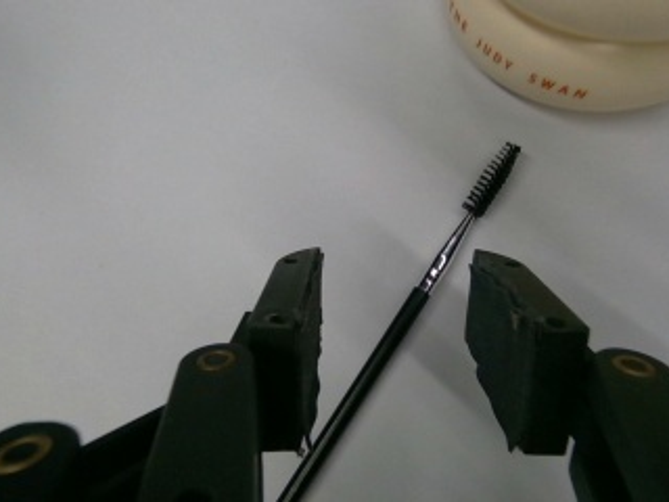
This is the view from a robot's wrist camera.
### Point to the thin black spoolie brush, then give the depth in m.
(x=400, y=323), 0.141 m

